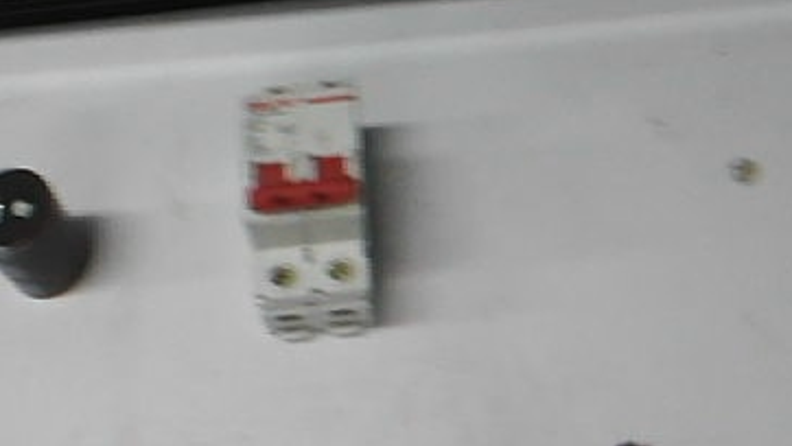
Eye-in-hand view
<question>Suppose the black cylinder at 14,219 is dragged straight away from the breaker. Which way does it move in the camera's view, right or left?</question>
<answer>left</answer>
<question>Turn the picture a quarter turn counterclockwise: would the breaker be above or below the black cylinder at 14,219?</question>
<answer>above</answer>
